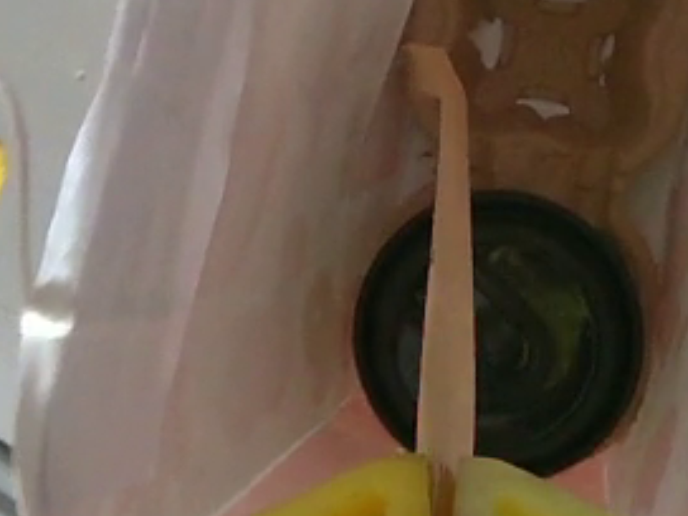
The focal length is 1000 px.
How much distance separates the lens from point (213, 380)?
26.5 cm

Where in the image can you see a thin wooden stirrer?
[438,218]

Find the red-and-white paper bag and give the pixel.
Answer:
(218, 54)

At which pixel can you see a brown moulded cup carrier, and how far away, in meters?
(572,16), 0.399 meters

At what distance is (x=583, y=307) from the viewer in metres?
0.290

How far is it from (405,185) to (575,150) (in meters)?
0.080

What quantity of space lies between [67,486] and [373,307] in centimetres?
12.7

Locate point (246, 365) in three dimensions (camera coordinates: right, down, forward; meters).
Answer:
(-0.027, 0.030, 0.292)

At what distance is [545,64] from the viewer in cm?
40.5

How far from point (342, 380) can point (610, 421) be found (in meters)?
0.134

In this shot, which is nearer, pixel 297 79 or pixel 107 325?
pixel 107 325

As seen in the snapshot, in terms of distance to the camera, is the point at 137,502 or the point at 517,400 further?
the point at 517,400

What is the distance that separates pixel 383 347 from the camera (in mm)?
305

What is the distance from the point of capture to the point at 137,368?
0.211m

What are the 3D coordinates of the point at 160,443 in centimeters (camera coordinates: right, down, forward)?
(-4.0, 4.1, 23.1)

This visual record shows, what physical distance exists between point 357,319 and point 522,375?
5.3 cm

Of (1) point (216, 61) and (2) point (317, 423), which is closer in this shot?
(1) point (216, 61)

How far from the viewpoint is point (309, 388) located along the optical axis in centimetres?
35.9

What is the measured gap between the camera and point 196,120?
0.207 meters

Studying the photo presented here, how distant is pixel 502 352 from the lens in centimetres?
29.7
